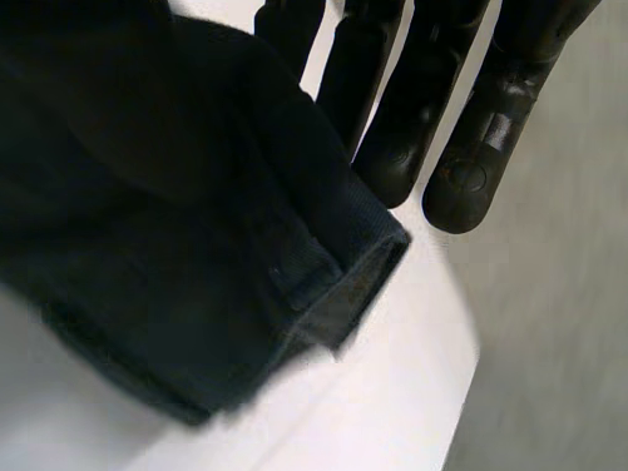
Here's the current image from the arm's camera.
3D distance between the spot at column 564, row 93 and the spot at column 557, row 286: 23 centimetres
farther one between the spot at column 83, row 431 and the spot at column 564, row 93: the spot at column 564, row 93
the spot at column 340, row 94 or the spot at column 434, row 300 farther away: the spot at column 434, row 300
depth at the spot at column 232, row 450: 23 centimetres
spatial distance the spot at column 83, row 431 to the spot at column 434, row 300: 44 centimetres
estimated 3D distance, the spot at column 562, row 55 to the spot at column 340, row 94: 53 centimetres
